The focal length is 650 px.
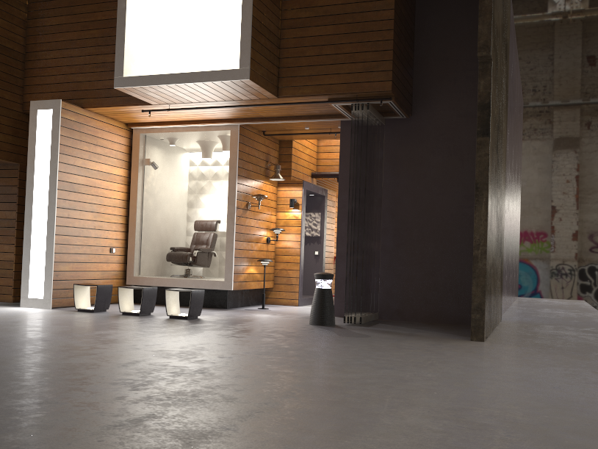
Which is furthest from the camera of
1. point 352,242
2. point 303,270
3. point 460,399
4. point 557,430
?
point 303,270

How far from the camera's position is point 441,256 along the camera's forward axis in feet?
31.0

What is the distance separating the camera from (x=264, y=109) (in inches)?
382

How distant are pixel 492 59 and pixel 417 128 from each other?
7.74 ft

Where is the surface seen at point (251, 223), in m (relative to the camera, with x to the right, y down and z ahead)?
(-0.81, -0.01, 11.13)

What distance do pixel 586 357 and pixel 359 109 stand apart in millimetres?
4335

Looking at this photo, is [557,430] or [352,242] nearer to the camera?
[557,430]

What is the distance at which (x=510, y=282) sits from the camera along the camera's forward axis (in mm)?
13988

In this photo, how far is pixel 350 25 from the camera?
28.6ft

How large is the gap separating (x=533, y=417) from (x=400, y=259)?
6.09 meters

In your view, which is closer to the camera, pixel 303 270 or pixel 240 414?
pixel 240 414

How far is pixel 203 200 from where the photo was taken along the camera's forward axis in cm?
1264

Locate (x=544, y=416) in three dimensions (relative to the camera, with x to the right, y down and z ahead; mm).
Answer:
(1407, 1097, 3667)

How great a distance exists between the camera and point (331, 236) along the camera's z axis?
603 inches

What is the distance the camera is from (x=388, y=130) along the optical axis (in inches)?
389

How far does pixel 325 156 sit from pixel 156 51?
188 inches

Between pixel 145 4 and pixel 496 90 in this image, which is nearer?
pixel 496 90

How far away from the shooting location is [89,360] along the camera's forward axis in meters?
5.09

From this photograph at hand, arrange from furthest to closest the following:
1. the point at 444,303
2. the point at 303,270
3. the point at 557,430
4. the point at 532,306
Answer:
the point at 532,306 > the point at 303,270 > the point at 444,303 > the point at 557,430

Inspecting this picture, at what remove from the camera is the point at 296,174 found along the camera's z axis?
1234cm

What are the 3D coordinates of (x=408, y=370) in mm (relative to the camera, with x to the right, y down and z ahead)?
(870, 1160, 5139)

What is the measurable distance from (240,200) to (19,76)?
4003 millimetres

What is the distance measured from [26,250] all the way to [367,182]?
517 cm
